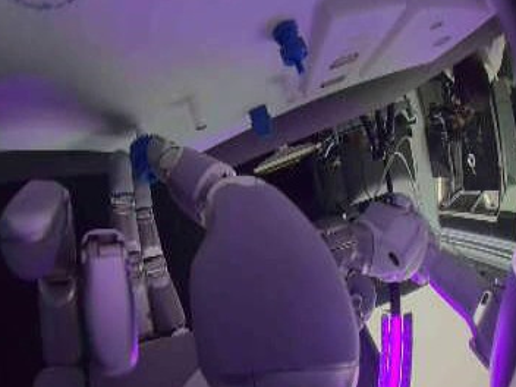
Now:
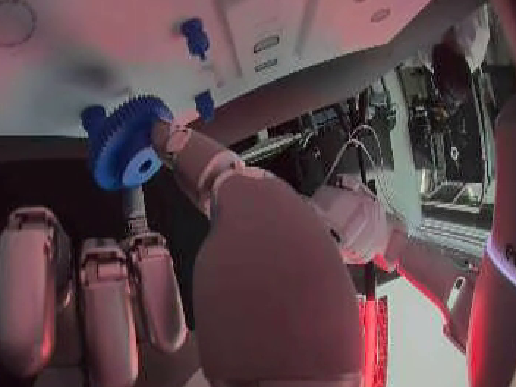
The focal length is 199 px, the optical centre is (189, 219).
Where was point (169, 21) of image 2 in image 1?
[269, 18]
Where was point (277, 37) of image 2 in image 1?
[356, 54]
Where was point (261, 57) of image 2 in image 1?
[334, 73]
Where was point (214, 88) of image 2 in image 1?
[275, 101]
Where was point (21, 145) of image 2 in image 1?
[45, 162]
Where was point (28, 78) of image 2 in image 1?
[64, 72]
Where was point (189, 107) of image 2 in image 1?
[238, 121]
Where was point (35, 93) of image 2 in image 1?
[72, 95]
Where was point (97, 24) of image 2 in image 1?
out of view
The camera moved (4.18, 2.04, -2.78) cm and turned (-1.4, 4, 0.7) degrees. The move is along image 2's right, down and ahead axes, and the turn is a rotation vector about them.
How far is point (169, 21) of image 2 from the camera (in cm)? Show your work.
Same point in image 1: (269, 18)
Lens distortion: too large to triangulate
Depth ≈ 9.6 cm
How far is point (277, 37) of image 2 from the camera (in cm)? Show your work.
Same point in image 1: (356, 54)
Lens distortion: too large to triangulate
Depth ≈ 13.0 cm
